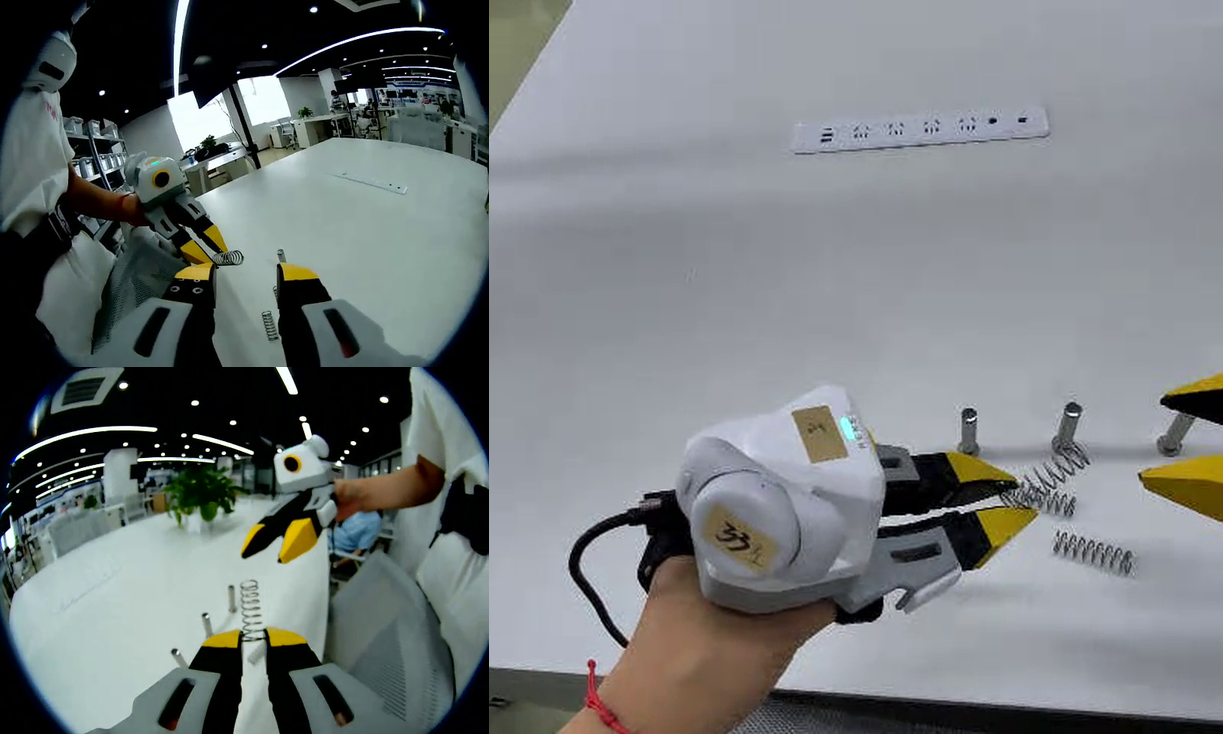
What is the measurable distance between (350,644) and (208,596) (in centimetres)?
29.6

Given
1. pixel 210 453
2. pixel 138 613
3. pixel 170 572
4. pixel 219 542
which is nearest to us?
pixel 138 613

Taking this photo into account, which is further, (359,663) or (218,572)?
(218,572)

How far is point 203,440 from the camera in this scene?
4.379 meters

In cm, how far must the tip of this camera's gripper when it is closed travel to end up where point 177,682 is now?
7.9

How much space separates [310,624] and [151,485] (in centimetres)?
604.2

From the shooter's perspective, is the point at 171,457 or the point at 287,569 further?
the point at 171,457

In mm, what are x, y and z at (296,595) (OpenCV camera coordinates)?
(106, 93, 348)

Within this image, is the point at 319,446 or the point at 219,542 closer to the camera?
the point at 319,446

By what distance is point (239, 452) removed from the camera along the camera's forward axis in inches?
204.12

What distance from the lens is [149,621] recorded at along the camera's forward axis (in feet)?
0.824

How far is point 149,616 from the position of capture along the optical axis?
0.856ft

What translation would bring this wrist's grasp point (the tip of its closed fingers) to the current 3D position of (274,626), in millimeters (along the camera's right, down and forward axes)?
(41, 71, 153)

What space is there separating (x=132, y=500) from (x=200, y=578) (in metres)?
2.963

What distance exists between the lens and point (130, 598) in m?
0.297

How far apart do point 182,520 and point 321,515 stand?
685 mm

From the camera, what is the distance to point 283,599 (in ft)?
1.107

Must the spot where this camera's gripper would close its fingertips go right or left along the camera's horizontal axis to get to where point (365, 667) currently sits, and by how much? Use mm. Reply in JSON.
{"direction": "right", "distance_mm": 158}

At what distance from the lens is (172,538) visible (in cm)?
64.1

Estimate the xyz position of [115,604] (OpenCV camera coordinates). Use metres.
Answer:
(-0.313, 0.117, 0.268)

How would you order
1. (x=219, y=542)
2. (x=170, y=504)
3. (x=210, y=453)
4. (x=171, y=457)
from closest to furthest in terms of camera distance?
(x=219, y=542) < (x=170, y=504) < (x=171, y=457) < (x=210, y=453)

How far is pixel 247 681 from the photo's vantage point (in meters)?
0.173

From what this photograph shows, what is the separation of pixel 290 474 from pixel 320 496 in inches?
2.19

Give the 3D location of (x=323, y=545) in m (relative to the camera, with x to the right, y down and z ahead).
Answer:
(0.297, -0.032, 0.615)

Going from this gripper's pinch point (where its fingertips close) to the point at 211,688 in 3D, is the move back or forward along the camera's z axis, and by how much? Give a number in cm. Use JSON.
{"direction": "back", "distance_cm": 7.1}

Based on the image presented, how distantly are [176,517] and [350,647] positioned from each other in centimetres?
77.4

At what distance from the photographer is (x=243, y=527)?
79.8 cm
